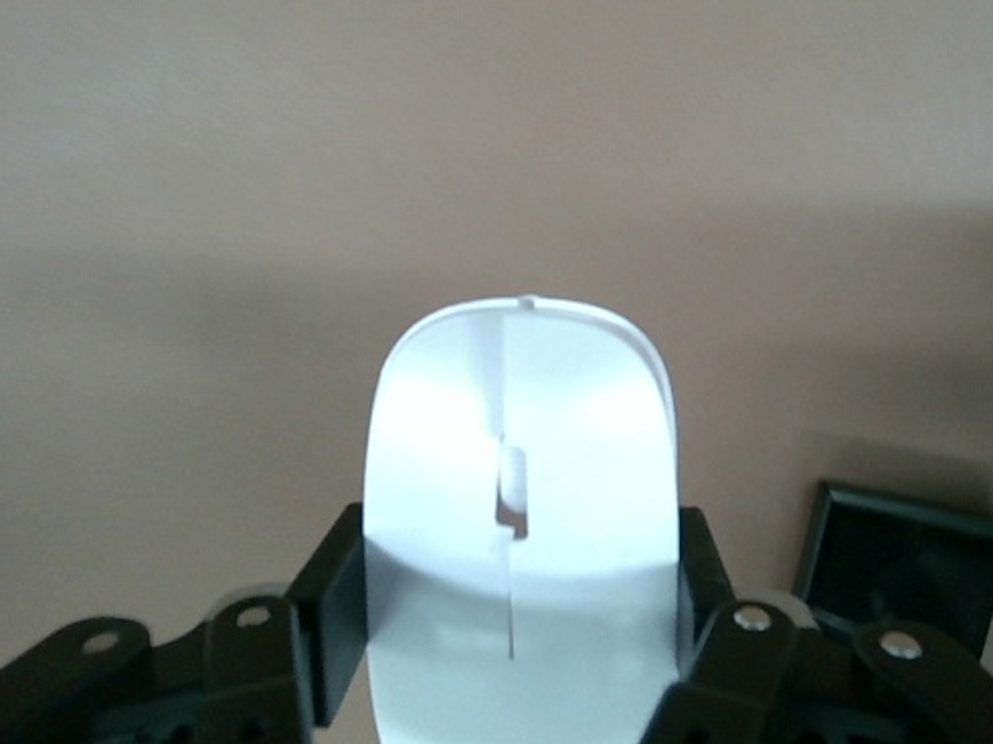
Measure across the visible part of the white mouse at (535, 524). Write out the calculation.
Real size ≈ 5.5 cm
Opposite edges: (365, 524), (676, 524)
Size in pixels = 676 - 365 = 311 px
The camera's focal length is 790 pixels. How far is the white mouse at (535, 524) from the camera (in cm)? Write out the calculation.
Depth = focal length · real size / size in pixels = 790 · 5.5 / 311 = 14.0 cm
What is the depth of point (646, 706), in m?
0.136
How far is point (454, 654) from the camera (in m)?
0.139
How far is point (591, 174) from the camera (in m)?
0.310
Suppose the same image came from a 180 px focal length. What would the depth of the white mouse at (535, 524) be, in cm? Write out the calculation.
Depth = focal length · real size / size in pixels = 180 · 5.5 / 311 = 3.2 cm
